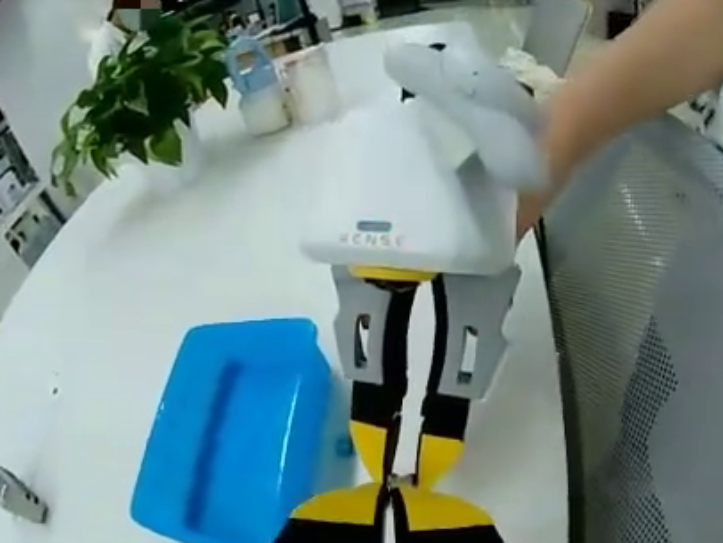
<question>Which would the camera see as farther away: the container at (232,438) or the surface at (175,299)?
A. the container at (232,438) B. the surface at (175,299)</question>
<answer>B. the surface at (175,299)</answer>
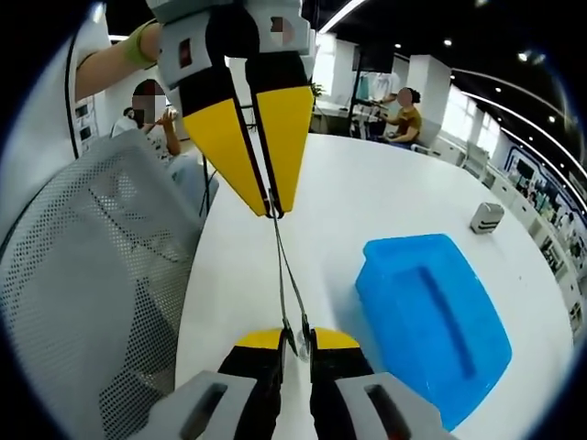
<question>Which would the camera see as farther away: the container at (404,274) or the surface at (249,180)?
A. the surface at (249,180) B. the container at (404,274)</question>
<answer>B. the container at (404,274)</answer>
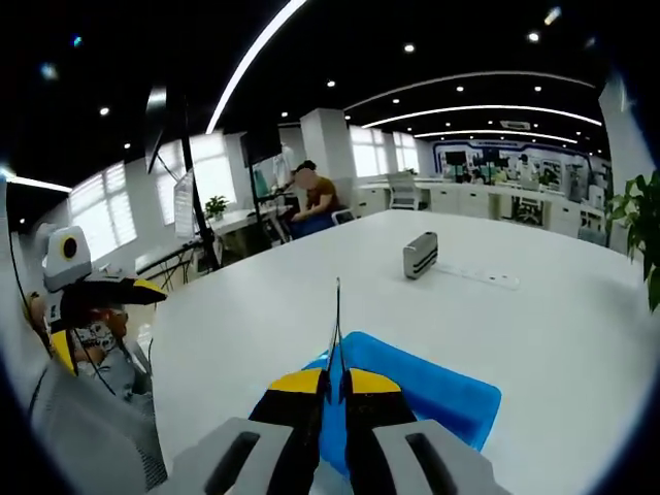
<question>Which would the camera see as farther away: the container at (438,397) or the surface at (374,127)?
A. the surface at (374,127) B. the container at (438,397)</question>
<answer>A. the surface at (374,127)</answer>
